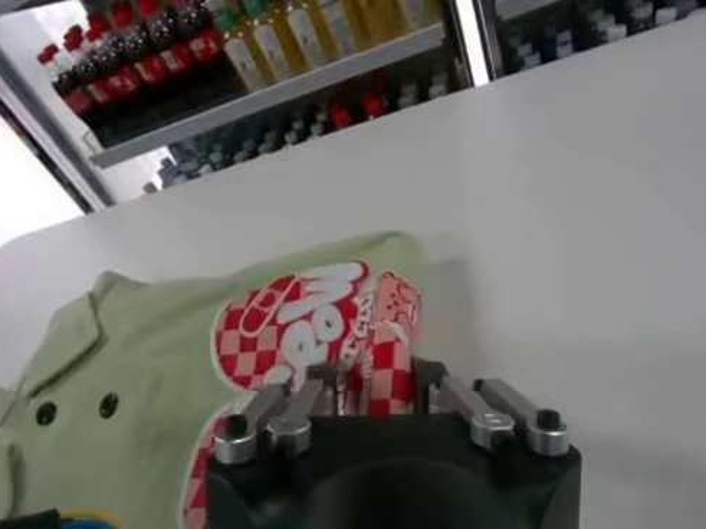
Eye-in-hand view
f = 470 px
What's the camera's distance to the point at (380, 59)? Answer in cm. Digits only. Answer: 92.1
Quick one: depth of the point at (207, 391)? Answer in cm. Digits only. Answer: 24.9
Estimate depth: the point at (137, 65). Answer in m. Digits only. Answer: 1.021
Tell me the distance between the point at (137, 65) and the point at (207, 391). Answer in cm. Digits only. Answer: 99.6
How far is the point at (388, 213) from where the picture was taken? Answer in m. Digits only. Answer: 0.330
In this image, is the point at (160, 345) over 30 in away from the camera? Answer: No
